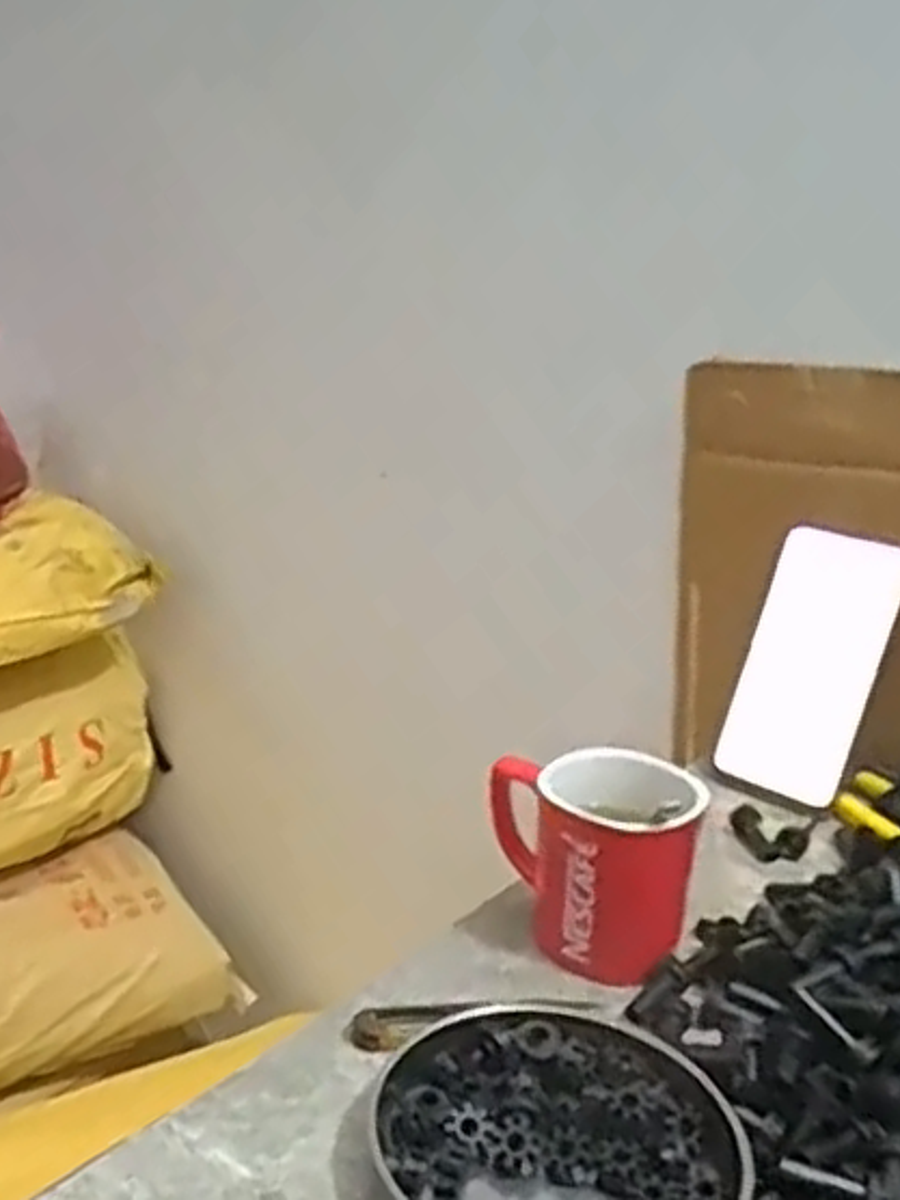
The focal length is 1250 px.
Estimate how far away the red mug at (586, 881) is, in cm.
61.4
